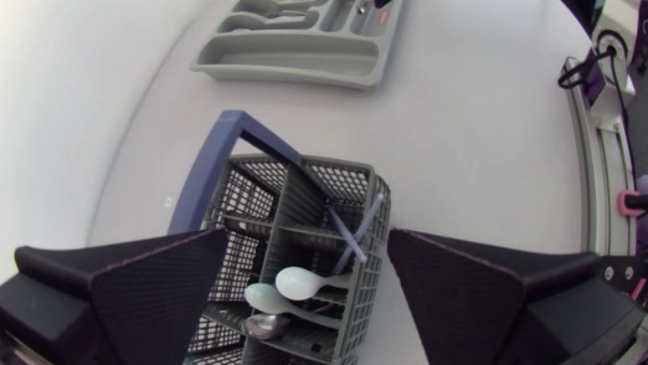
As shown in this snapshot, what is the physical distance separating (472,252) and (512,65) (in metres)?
0.406

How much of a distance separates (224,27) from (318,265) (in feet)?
1.618

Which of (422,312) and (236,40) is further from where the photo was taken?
(236,40)

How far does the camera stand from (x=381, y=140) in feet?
1.164

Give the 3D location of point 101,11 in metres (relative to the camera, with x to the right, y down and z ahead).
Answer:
(-0.523, -0.396, 0.413)

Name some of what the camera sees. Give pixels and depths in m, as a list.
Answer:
- pale green spoon (260, 297): 0.198 m
- white spoon (299, 286): 0.197 m
- blue handle (210, 165): 0.146 m

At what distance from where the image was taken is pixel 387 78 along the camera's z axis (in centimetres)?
38.4

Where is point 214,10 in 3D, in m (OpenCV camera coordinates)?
(-0.306, -0.483, 0.643)

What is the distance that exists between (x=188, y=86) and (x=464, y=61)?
542 mm

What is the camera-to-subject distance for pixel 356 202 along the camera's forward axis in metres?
0.314

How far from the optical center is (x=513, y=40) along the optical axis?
0.338 meters

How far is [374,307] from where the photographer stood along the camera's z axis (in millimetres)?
289

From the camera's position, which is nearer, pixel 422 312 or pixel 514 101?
pixel 422 312

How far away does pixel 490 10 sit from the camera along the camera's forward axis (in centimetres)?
36.8

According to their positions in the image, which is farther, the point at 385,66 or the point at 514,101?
the point at 385,66

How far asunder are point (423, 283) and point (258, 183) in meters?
0.240

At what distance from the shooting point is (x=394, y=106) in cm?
36.6

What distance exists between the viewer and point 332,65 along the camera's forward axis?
425 mm
